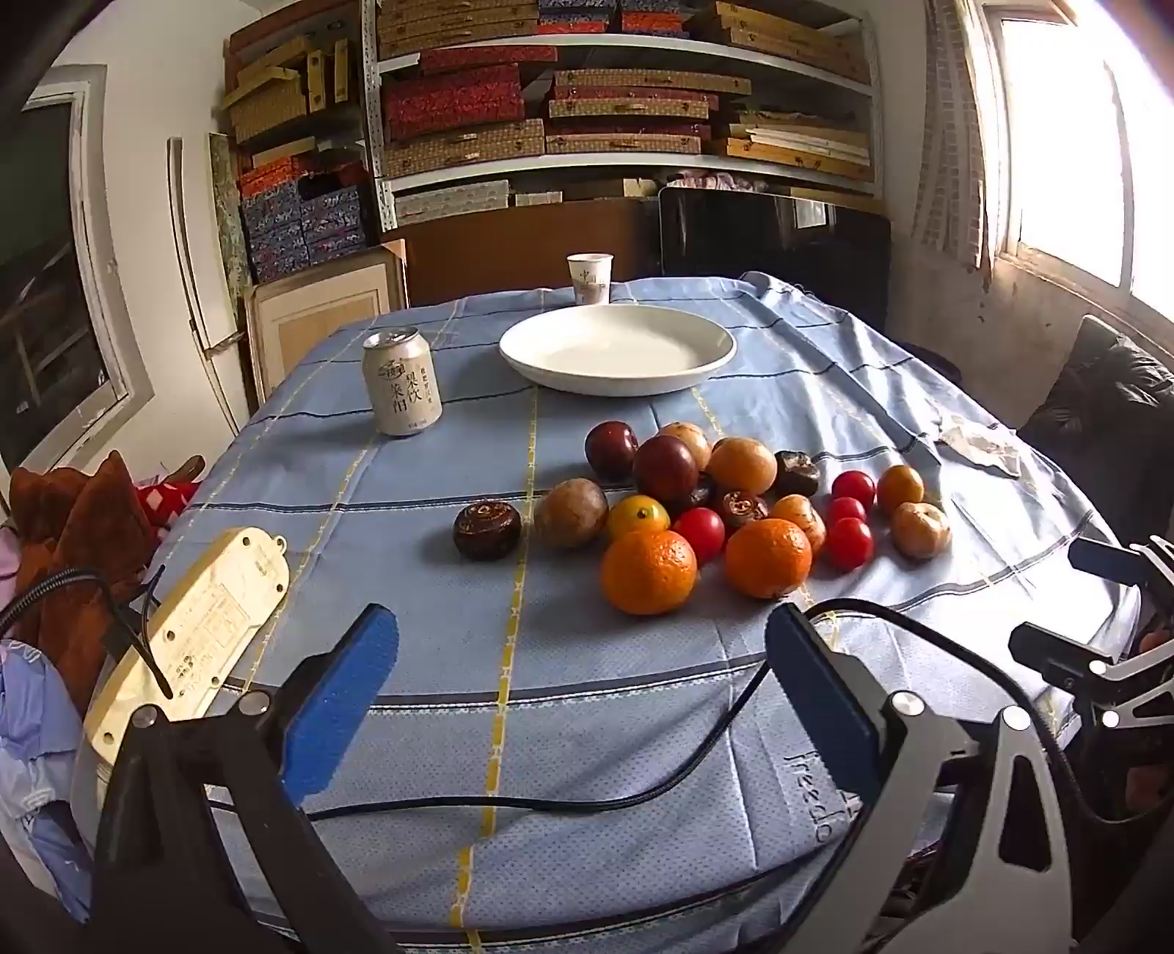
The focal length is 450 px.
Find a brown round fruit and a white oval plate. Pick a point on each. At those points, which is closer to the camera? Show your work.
Brown round fruit: at (572, 514), depth ≈ 25.3 cm
White oval plate: at (588, 349), depth ≈ 53.0 cm
Depths: 25.3 < 53.0
Closer to the camera: brown round fruit
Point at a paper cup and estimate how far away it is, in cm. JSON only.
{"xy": [588, 269], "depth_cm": 65.3}
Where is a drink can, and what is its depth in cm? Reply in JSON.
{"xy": [397, 359], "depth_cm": 35.5}
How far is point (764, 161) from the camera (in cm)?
120.3
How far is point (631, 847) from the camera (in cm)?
11.6
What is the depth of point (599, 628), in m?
0.216
